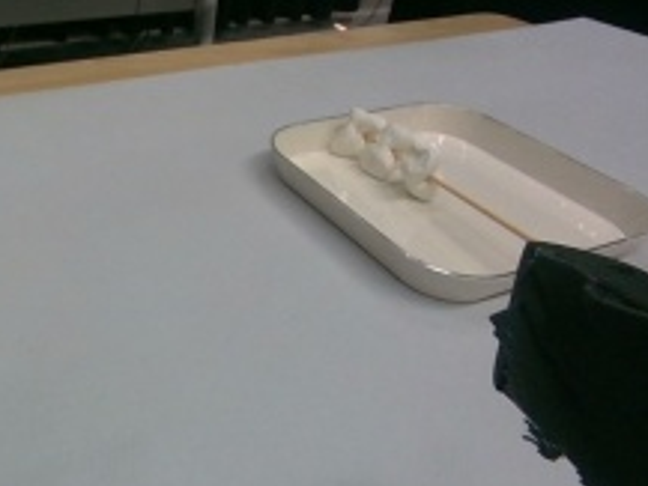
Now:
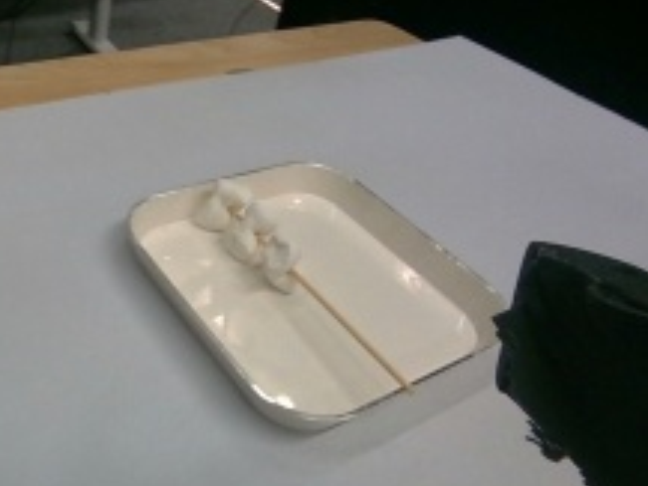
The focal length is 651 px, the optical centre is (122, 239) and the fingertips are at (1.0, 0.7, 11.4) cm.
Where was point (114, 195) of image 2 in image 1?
[253, 132]
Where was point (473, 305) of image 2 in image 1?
[613, 211]
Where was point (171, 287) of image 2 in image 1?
[318, 190]
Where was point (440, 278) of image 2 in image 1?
[580, 192]
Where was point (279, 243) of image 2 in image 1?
[418, 150]
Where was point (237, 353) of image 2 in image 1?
[385, 242]
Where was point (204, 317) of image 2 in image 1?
[354, 209]
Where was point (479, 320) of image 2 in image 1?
[620, 222]
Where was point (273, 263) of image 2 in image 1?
[413, 169]
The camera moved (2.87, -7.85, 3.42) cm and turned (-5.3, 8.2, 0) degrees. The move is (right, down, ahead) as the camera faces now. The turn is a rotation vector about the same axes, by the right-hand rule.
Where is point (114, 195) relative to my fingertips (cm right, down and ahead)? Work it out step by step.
In image 1: (253, 132)
Lens distortion: small
Without the rotation = (253, 132) rotated by (5.3, -8.2, 0) degrees = (160, 72)
Shift in y = 72 - 195 = -123 px
Pixels from centre = 72 - 239 = -167 px
Depth = (focal length × move down - pixels from centre × move ahead) / shift = (651 × (-7.85) - (-167) × 3.42) / (-123) = (-5110.35 - (-571.14)) / (-123) = -4539.21 / (-123) = 36.9 cm
Right of the camera = (x - centre x) × depth / focal length = (114 - 122) × 36.9 / 651 = -0.5 cm
Down from the camera = (y - centre y) × depth / focal length = (195 - 239) × 36.9 / 651 = -2.5 cm
From the fingertips = (right, down, depth) - fingertips = (-0.5, -2.5, 36.9) - (1.0, 0.7, 11.4) = (-1.5, -3.2, 25.5) cm
Would the fingertips close on that exact spot? no
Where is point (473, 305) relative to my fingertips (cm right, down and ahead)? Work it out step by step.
In image 1: (613, 211)
Lens distortion: small
Without the rotation = (613, 211) rotated by (5.3, -8.2, 0) degrees = (483, 155)
Shift in y = 155 - 305 = -150 px
Pixels from centre = 155 - 239 = -84 px
Depth = (focal length × move down - pixels from centre × move ahead) / shift = (651 × (-7.85) - (-84) × 3.42) / (-150) = (-5110.35 - (-287.28)) / (-150) = -4823.07 / (-150) = 32.2 cm
Right of the camera = (x - centre x) × depth / focal length = (473 - 122) × 32.2 / 651 = 17.4 cm
Down from the camera = (y - centre y) × depth / focal length = (305 - 239) × 32.2 / 651 = 3.3 cm
From the fingertips = (right, down, depth) - fingertips = (17.4, 3.3, 32.2) - (1.0, 0.7, 11.4) = (16.4, 2.6, 20.8) cm
Would the fingertips close on that exact spot? no
